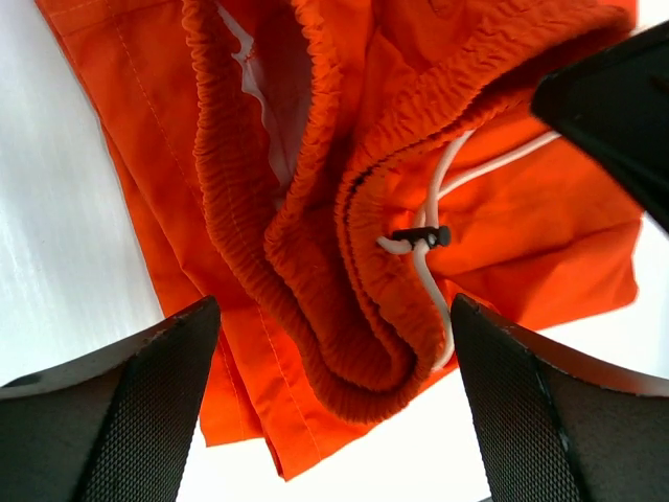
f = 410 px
1. Would you say the orange cloth at [568, 230] is left or right of the gripper?
Right, as far as I can tell.
2. Estimate the camera's range to the orange cloth at [568, 230].
Depth: 213 millimetres.
